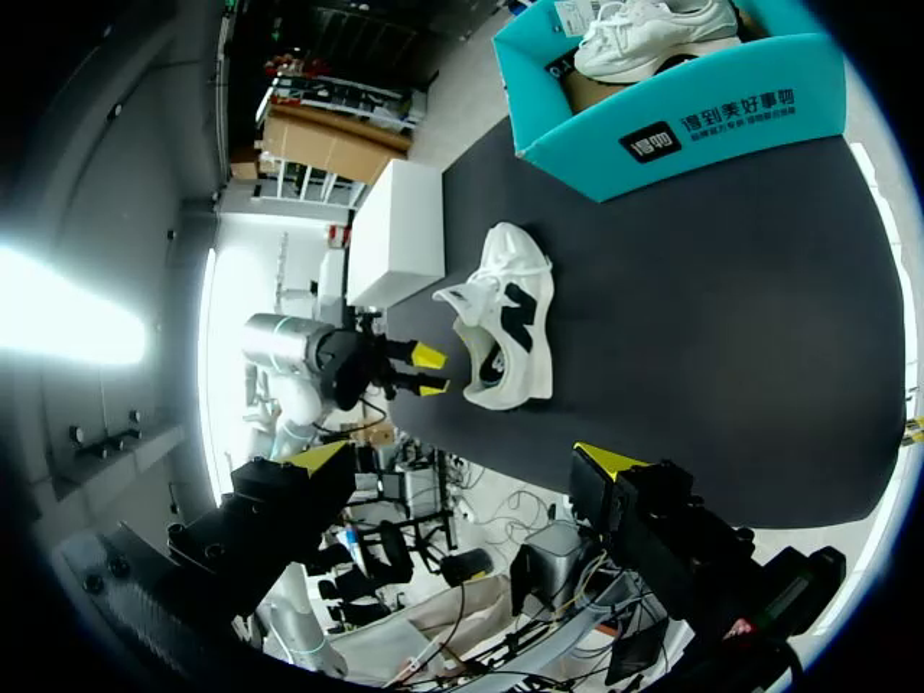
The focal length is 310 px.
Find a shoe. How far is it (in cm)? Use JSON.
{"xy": [501, 303], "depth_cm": 41.2}
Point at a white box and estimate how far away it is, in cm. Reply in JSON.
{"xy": [396, 241], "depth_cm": 62.4}
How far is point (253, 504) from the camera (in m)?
0.057
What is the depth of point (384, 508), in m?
2.272
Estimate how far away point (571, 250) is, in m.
0.406
